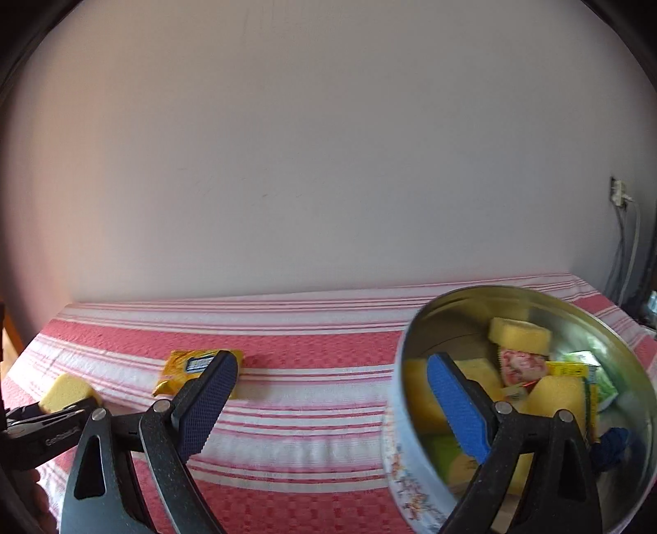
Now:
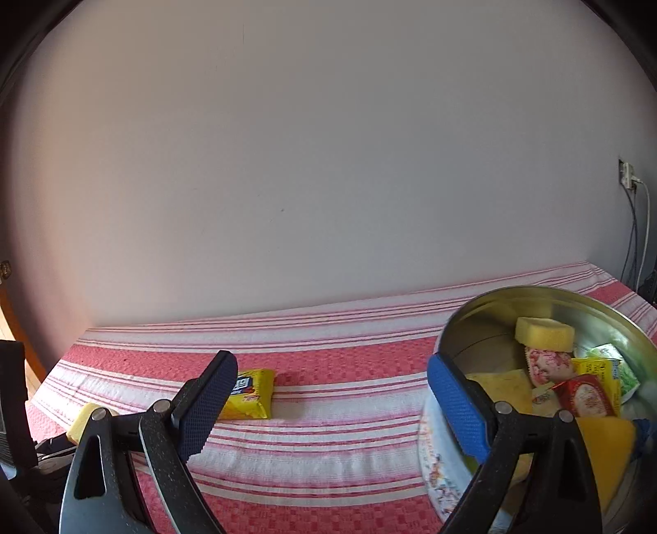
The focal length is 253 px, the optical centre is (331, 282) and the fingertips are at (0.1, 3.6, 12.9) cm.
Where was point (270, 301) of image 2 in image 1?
[245, 285]
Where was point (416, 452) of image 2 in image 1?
[379, 443]
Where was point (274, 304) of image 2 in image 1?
[247, 288]
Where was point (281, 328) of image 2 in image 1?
[253, 312]
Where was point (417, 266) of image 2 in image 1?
[393, 261]
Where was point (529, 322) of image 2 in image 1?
[504, 323]
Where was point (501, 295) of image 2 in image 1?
[477, 293]
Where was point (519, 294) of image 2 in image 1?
[496, 294]
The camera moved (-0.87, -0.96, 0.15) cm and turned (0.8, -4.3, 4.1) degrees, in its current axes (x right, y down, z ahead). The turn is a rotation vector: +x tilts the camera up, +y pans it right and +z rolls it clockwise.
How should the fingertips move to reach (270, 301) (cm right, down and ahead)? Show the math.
In image 1: (245, 285)
Lens distortion: small
Without the rotation = (245, 285) rotated by (-0.8, 4.3, -4.1) degrees = (266, 294)
Shift in y = 294 - 301 = -7 px, too small to triangulate
Depth by eye ≈ 35.3 cm
Right of the camera = (x - centre x) · depth / focal length = (270 - 331) · 35.3 / 253 = -8.5 cm
Down from the camera = (y - centre y) · depth / focal length = (301 - 282) · 35.3 / 253 = 2.7 cm
Offset = (right, down, depth) - fingertips = (-8.5, 2.7, 35.3) - (0.1, 3.6, 12.9) = (-8.6, -0.9, 22.4) cm
If I closed now, would that point be between the fingertips? no
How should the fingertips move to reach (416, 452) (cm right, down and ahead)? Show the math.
In image 1: (379, 443)
Lens distortion: too large to triangulate
Depth by eye ≈ 14.8 cm
Right of the camera ≈ 6.4 cm
Down from the camera ≈ 12.7 cm
Offset = (right, down, depth) - fingertips = (6.4, 12.7, 14.8) - (0.1, 3.6, 12.9) = (6.3, 9.1, 1.9) cm
If I closed now, would that point be between the fingertips? no
